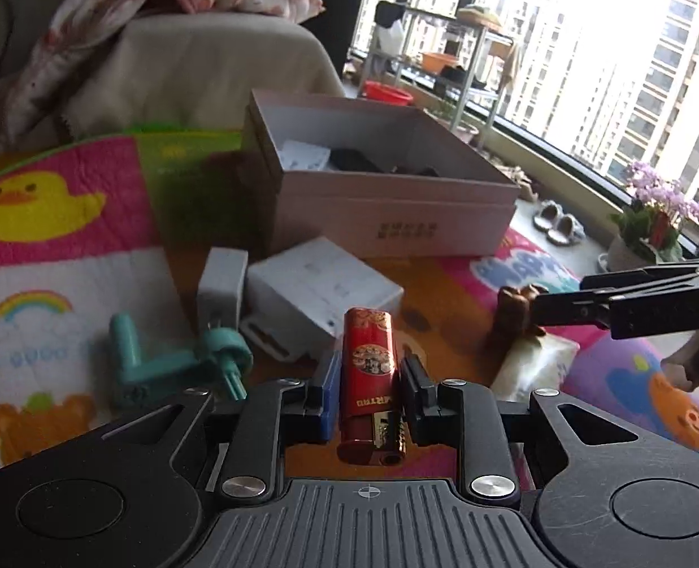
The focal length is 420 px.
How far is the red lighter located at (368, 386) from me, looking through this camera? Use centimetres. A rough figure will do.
Looks like 13 centimetres.
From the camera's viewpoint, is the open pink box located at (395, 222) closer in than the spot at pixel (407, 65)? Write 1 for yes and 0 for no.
1
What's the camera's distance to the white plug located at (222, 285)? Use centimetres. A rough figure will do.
Maybe 21 centimetres.
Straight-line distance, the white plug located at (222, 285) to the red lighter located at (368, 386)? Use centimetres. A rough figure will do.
Best guess: 12 centimetres.
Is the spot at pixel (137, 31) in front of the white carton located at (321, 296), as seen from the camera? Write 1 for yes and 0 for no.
0
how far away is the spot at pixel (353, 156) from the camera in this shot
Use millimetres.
Maybe 448 millimetres.
